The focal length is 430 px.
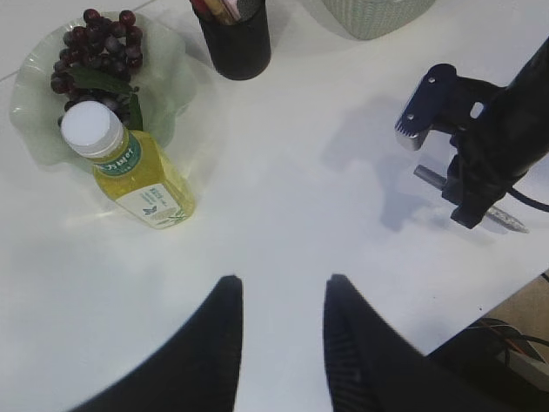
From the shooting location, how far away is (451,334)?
0.45 m

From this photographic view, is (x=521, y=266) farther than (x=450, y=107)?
Yes

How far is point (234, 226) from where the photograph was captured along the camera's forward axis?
0.50 metres

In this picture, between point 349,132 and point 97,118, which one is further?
point 349,132

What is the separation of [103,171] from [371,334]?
322 millimetres

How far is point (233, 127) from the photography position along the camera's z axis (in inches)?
21.13

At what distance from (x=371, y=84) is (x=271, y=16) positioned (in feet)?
0.56

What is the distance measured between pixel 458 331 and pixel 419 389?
43.0cm

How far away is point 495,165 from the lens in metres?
0.33

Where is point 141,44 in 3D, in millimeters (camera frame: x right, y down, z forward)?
(-169, -204, 539)

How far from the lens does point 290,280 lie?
0.48 m

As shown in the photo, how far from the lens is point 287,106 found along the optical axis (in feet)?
1.77

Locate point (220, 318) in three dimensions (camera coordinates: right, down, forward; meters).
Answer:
(-0.012, 0.024, 0.093)

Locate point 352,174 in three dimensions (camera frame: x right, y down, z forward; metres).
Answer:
(0.093, -0.037, 0.508)

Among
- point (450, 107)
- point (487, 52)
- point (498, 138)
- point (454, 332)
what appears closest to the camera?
point (498, 138)

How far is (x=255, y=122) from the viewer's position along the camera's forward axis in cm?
53.7

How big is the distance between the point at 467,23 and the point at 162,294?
51.2 cm

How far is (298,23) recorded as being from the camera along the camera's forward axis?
576 millimetres

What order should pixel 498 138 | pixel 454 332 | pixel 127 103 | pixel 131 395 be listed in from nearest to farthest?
pixel 131 395 < pixel 498 138 < pixel 454 332 < pixel 127 103

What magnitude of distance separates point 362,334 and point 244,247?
1.338ft

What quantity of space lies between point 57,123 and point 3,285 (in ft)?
0.65

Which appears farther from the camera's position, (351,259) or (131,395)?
(351,259)

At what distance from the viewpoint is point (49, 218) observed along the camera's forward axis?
518 mm
